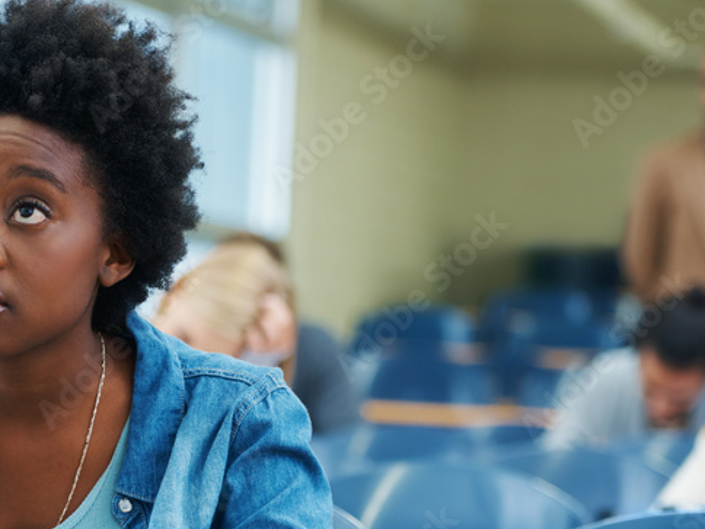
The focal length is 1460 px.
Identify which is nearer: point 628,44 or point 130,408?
point 130,408

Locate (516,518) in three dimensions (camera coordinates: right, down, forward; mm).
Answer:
(262, 406, 2344)

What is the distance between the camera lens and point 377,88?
11.6 m

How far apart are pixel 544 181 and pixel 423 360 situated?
707 cm

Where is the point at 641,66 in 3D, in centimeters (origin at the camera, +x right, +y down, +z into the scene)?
(265, -182, 1377)

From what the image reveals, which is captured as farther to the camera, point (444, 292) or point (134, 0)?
point (444, 292)

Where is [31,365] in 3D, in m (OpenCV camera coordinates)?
(-0.31, 0.10, 1.40)

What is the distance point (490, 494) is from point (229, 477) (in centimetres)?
110

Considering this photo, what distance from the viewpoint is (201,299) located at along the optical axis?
2.81 metres

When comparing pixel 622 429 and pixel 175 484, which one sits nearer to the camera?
pixel 175 484

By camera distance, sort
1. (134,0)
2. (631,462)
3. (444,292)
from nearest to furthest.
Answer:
1. (631,462)
2. (134,0)
3. (444,292)

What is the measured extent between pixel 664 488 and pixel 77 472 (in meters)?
1.72

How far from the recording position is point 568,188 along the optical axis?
45.4 feet

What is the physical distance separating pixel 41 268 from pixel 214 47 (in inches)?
308

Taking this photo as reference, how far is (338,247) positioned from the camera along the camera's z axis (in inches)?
425

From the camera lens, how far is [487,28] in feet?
45.7

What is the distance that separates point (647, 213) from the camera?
5.04 m

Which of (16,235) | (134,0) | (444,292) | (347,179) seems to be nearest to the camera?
(16,235)

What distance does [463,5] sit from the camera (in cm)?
1368

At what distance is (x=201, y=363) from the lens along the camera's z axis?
144cm

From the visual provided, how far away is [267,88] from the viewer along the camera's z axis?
9.67 m

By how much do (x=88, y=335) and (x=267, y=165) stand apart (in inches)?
326

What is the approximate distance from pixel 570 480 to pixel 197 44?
6027 mm
